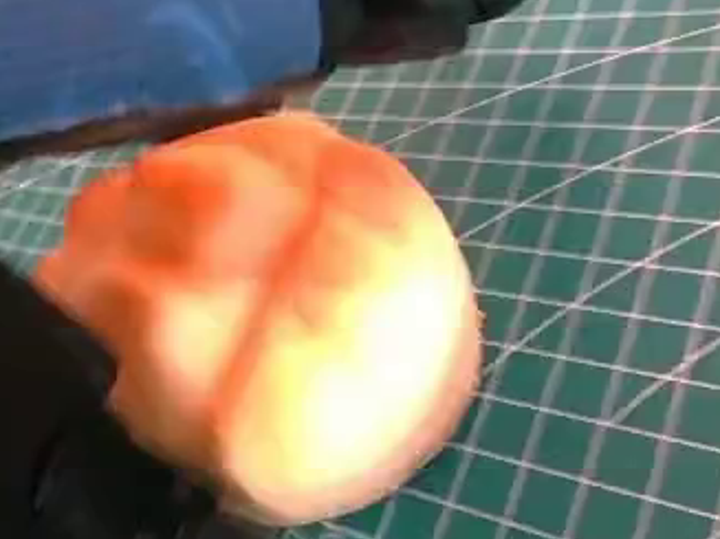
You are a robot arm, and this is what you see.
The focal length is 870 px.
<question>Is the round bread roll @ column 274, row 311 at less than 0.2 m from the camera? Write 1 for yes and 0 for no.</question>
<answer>1</answer>
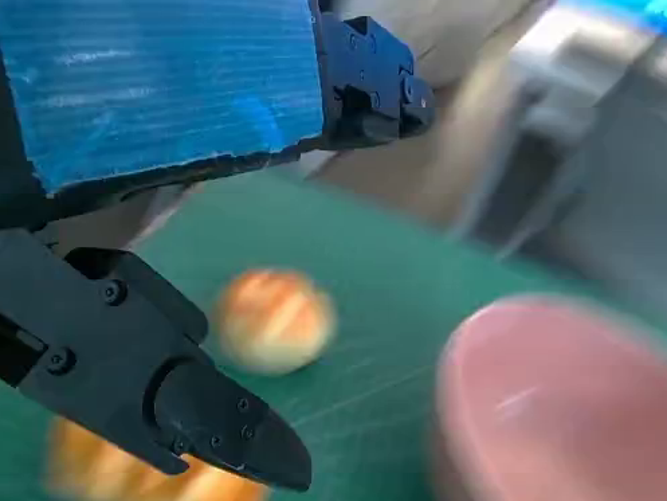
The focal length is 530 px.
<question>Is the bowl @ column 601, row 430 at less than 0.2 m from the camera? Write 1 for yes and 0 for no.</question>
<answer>0</answer>
